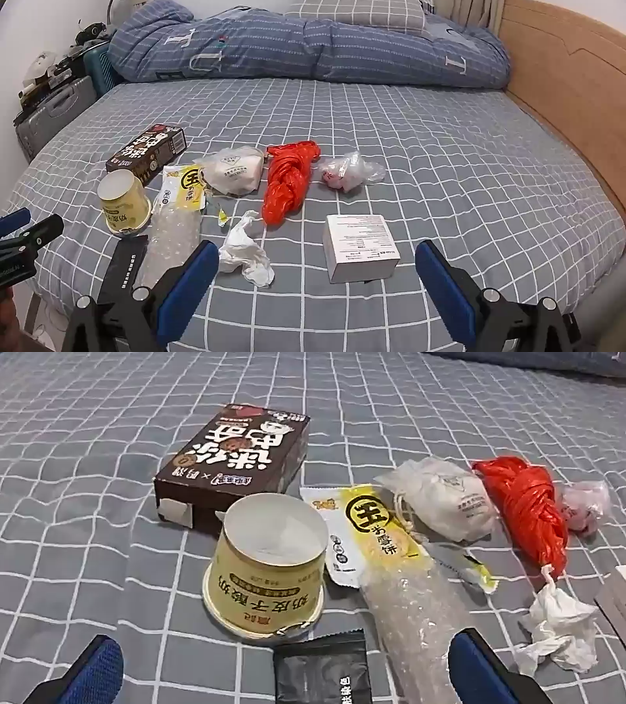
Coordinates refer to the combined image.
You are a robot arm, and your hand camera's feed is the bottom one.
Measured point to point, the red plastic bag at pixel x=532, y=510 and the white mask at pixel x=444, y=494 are 88 millimetres apart.
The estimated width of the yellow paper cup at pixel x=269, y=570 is 70 millimetres.
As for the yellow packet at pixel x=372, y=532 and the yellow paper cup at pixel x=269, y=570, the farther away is the yellow packet.
